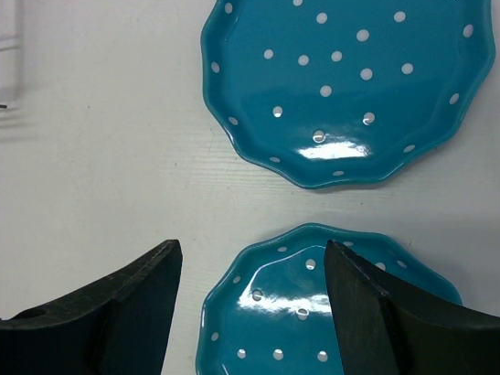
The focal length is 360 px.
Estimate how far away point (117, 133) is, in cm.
32.2
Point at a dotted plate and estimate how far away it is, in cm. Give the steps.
Position in the image: (336, 80)
Opposite edges: (204, 84), (480, 84)
Span in pixels = 480 - 204 = 276 px
Physical span ≈ 18.4 cm
Depth = focal length × physical span / span in pixels = 360 × 18.4 / 276 = 24.0 cm
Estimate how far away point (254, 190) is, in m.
0.284
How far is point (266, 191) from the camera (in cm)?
28.1
